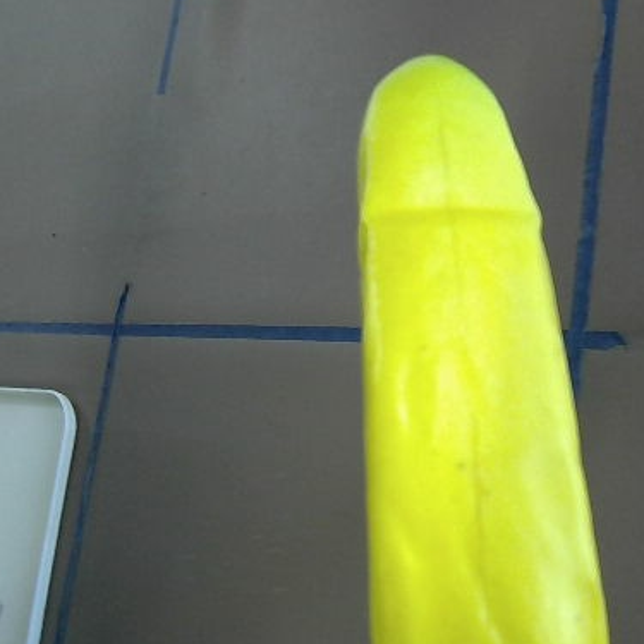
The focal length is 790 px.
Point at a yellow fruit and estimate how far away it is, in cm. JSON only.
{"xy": [486, 595], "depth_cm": 12.5}
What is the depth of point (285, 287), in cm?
55.9
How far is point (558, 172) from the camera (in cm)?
45.6
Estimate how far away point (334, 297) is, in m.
0.533
